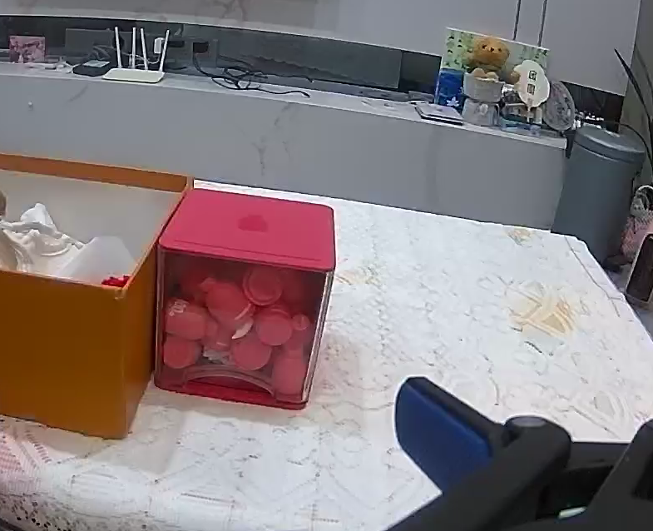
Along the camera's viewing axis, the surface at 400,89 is 2.08 m out.
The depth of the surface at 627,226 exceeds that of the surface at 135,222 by 1.28 m.
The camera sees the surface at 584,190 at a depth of 1.74 m.
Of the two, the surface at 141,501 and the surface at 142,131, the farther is the surface at 142,131.
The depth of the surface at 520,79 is 1.93 m.
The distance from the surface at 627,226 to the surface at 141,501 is 1.82 m.
